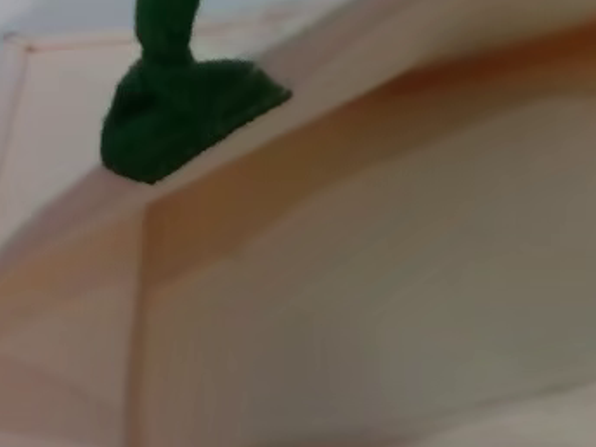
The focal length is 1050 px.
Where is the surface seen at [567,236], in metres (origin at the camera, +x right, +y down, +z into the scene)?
(0.084, 0.004, 0.323)

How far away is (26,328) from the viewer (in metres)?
0.27

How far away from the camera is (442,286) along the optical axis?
321mm

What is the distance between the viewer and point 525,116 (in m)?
0.36

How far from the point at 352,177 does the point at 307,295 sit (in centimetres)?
5.4

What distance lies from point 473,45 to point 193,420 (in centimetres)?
17.1

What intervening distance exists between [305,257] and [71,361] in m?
0.09

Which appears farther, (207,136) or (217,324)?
(217,324)

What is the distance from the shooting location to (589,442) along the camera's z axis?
269mm

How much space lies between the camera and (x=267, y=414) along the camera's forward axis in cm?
30.1

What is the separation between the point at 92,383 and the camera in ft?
0.91

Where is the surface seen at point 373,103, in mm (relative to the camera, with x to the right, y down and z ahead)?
(28, -44, 390)

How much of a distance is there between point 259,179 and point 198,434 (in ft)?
0.35

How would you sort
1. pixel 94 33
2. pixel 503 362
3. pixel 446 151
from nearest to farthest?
pixel 503 362 < pixel 446 151 < pixel 94 33

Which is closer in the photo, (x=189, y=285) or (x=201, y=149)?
(x=201, y=149)

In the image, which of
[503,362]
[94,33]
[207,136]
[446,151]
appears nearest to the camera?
[207,136]

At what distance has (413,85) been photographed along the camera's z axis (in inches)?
15.41

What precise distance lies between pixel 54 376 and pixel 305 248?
10.4 cm

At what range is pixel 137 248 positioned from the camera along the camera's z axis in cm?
33.7

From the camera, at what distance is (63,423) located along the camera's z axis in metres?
0.26

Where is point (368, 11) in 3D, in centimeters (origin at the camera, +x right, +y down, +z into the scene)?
(1.6, -4.6, 23.4)

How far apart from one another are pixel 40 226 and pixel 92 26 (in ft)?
0.87
